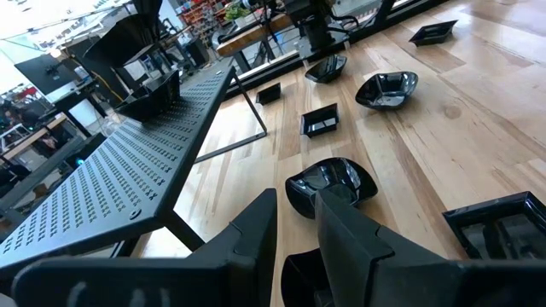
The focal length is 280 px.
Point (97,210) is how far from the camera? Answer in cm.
23.4
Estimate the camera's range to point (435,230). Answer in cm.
23.6
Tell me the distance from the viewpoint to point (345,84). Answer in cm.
53.3
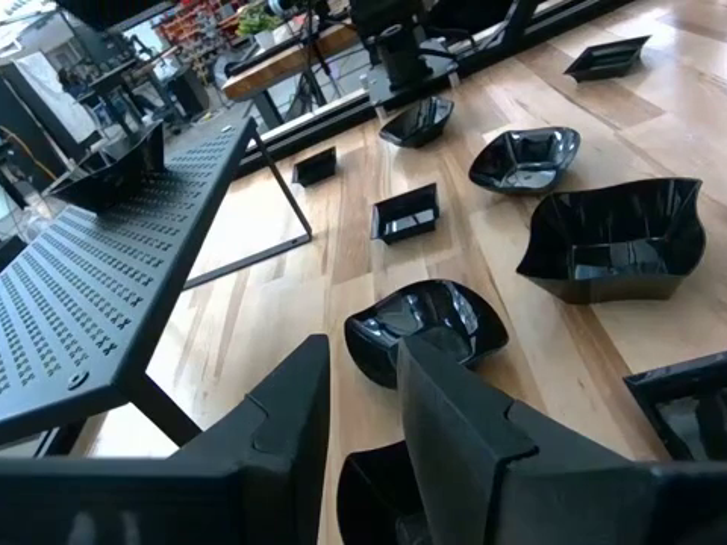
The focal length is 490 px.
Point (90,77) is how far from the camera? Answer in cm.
360.0
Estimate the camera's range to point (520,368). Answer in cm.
28.4
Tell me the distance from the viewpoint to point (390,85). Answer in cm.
71.3
